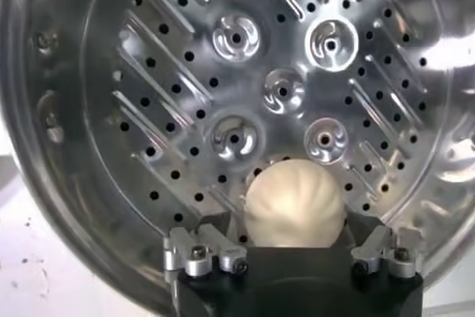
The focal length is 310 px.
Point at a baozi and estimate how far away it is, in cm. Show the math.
Pixel: (292, 206)
Edge pixels: (244, 203), (344, 203)
Size in pixels = 344 - 244 = 100 px
True size ≈ 7.6 cm
Depth = focal length · true size / size in pixels = 310 · 7.6 / 100 = 23.6 cm
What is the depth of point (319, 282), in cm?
13.8
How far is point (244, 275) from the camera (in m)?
0.143
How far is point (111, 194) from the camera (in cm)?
20.5
